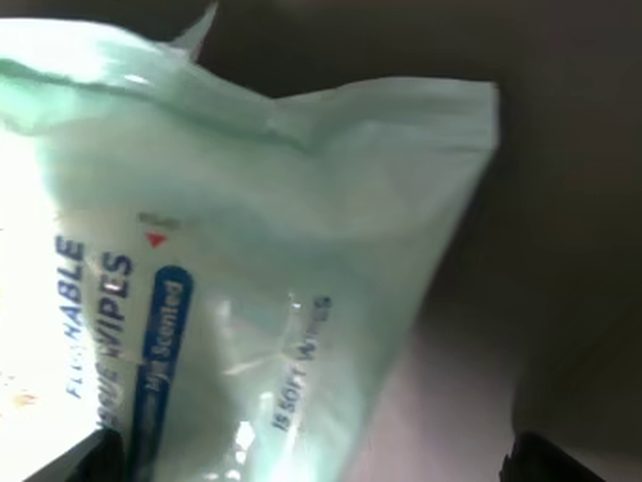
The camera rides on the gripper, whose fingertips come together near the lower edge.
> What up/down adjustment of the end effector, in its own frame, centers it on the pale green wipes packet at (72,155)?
The gripper should go 1.8 inches up.
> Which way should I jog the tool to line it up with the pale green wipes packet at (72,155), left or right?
Left, judging by the image.
